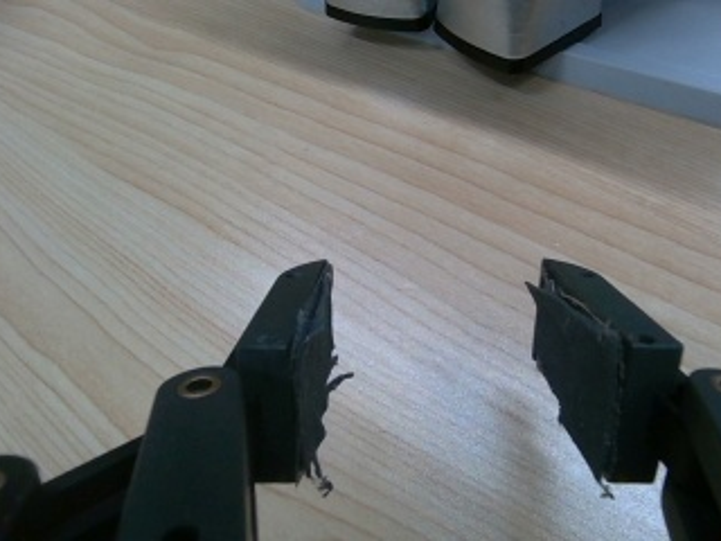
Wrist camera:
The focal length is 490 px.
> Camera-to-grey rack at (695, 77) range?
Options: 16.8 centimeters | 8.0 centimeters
16.8 centimeters
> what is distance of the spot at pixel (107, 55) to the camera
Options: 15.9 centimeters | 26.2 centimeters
26.2 centimeters
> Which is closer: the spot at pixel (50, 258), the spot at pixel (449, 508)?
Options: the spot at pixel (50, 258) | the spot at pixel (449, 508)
the spot at pixel (449, 508)
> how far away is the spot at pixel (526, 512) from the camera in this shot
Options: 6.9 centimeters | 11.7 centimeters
11.7 centimeters
